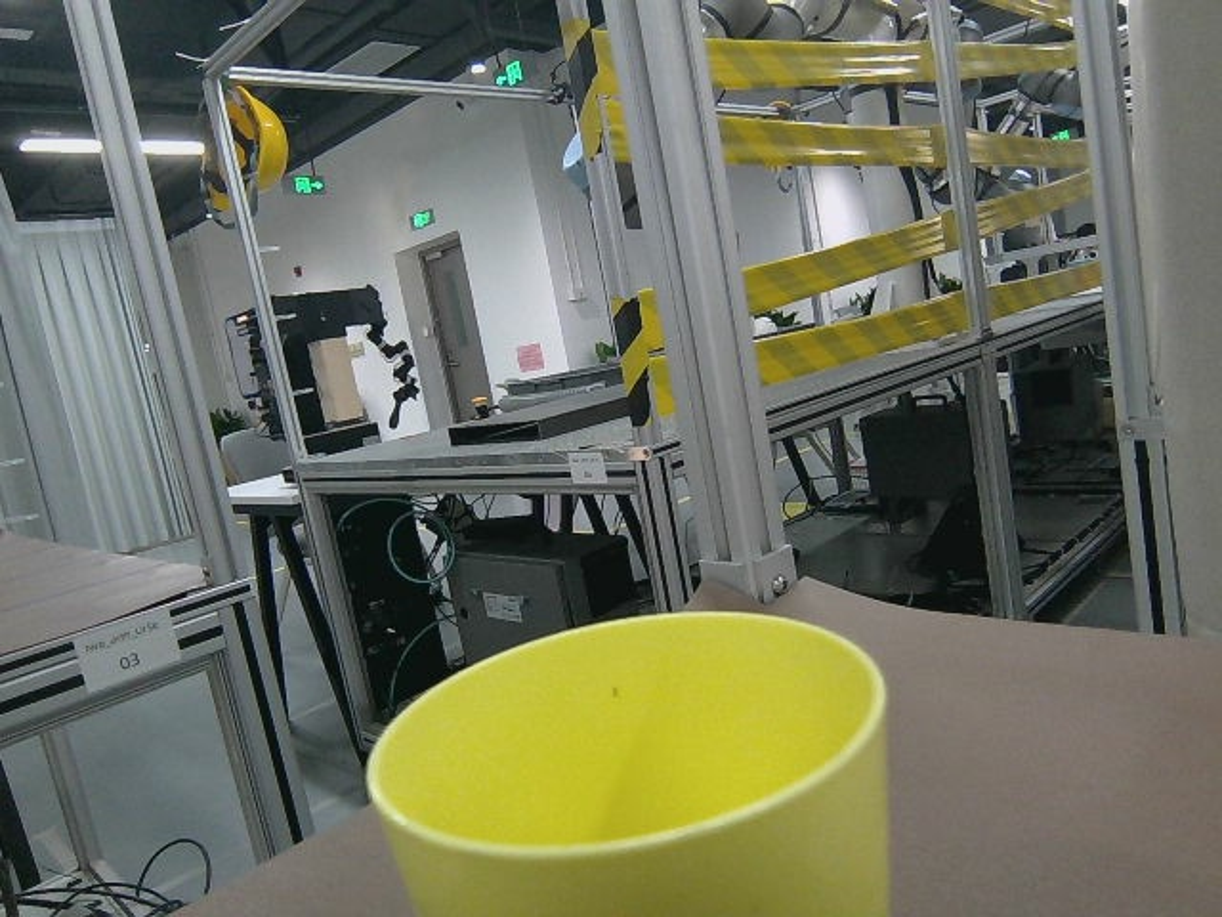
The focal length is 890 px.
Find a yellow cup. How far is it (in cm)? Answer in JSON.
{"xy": [659, 765], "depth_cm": 16.0}
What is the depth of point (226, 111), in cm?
201.9
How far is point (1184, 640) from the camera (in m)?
0.307
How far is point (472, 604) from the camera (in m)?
2.157
